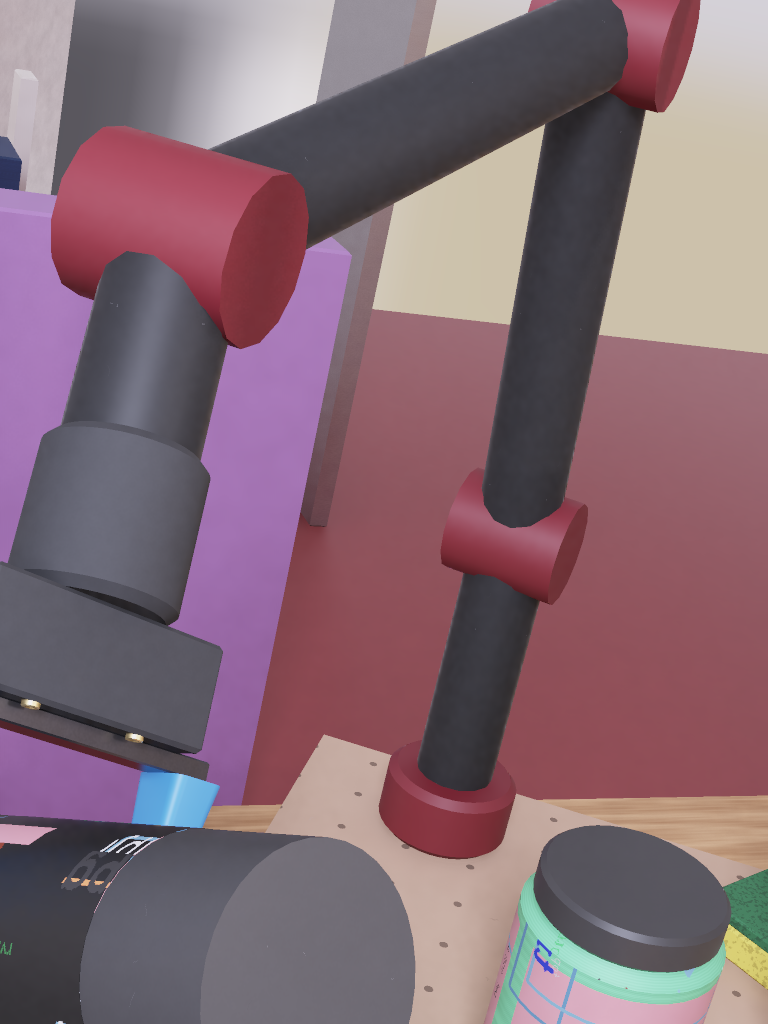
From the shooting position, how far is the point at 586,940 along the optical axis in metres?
0.547

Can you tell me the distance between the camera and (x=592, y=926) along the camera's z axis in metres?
0.545

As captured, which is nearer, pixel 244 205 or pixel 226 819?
pixel 244 205

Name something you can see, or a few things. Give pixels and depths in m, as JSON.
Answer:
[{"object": "jar", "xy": [613, 934], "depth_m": 0.542}]

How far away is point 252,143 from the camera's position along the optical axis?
0.469m

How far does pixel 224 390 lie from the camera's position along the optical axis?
6.292 feet

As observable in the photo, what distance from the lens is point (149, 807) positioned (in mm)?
431

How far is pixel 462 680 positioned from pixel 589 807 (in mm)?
154

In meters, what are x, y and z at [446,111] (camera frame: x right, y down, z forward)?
(0.021, -0.136, 0.521)

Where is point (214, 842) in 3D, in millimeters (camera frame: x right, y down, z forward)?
(-36, 70, 327)

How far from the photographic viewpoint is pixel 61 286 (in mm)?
1796

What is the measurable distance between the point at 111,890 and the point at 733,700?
286.7 cm

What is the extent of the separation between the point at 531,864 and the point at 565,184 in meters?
0.363

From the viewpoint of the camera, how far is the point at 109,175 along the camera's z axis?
44.1 centimetres

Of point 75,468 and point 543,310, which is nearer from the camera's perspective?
point 75,468

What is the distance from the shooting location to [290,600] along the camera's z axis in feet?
10.112

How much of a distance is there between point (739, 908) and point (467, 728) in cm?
16.2

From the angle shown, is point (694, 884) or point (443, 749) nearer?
point (694, 884)
